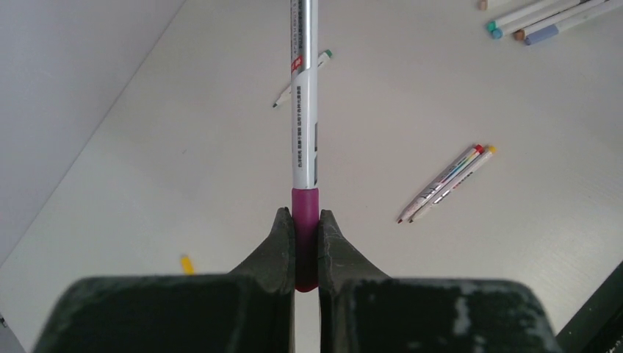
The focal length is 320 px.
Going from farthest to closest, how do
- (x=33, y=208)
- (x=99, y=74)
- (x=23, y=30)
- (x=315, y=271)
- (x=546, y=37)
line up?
(x=33, y=208)
(x=99, y=74)
(x=23, y=30)
(x=546, y=37)
(x=315, y=271)

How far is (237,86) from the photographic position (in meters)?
0.48

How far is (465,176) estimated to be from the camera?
0.38 metres

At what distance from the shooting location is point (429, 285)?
34 millimetres

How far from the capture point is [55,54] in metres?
0.44

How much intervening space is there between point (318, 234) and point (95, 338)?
0.265 ft

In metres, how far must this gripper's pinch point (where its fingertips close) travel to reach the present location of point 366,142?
0.29

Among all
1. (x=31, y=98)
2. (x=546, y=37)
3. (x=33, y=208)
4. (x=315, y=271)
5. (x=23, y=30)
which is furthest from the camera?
(x=33, y=208)

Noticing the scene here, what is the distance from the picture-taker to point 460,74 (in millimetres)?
398

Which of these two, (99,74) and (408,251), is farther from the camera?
(99,74)

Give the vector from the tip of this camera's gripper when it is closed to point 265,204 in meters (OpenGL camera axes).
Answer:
(-0.066, -0.020, -0.302)

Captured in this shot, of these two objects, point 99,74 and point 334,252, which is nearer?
point 334,252

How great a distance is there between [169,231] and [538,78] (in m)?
0.55

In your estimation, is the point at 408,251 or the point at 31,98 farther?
the point at 31,98

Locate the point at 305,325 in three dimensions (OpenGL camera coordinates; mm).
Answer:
(-2, -38, -80)

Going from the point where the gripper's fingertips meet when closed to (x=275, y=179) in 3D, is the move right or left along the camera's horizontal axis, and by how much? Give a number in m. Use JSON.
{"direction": "left", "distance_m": 0.053}

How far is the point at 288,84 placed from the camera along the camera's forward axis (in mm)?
462

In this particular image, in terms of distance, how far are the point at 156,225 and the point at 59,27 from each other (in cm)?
30.4

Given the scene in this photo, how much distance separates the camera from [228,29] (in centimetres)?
50.1

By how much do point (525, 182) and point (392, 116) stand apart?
0.17m

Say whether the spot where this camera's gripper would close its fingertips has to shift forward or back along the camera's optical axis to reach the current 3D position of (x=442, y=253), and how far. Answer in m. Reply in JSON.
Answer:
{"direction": "forward", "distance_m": 0.231}

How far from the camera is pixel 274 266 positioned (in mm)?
81

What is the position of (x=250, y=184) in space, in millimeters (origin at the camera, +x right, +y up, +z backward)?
(-91, -11, -461)

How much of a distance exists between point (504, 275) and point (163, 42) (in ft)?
2.01

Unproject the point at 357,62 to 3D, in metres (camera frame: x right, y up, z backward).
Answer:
(0.061, 0.159, -0.437)

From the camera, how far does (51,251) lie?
0.55 meters

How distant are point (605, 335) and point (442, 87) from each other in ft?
1.06
